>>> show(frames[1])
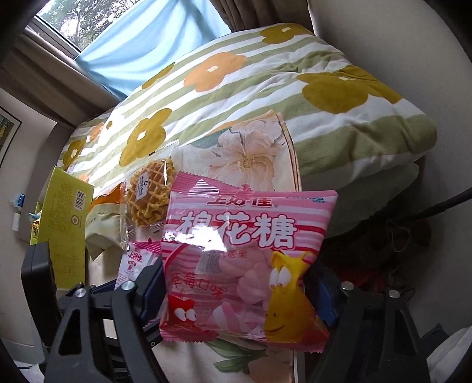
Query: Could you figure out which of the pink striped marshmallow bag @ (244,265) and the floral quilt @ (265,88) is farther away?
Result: The floral quilt.
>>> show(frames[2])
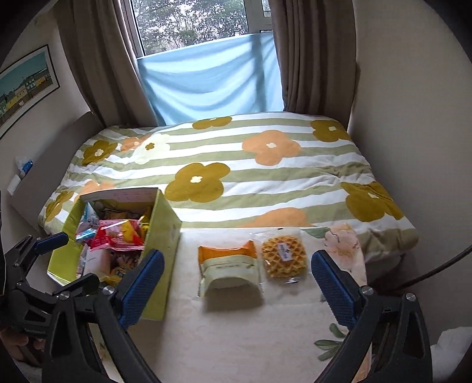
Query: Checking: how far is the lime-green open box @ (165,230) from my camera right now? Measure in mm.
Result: About 307 millimeters.
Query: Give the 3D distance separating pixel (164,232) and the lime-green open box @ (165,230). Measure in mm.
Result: About 5 millimeters.
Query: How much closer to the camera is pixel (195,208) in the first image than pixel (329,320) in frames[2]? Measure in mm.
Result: 128 millimeters.
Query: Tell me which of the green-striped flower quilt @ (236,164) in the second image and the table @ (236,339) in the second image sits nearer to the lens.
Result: The table.
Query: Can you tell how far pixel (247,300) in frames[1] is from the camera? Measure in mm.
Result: About 77 millimeters.
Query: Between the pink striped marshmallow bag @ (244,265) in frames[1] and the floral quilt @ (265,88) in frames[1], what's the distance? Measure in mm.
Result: About 486 millimeters.
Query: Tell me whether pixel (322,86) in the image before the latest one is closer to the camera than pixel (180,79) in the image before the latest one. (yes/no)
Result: Yes.
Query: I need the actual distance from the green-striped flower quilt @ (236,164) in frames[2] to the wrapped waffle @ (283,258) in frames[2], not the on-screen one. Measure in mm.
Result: About 534 millimeters.
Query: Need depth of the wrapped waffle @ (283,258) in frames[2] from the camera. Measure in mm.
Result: About 285 millimeters.
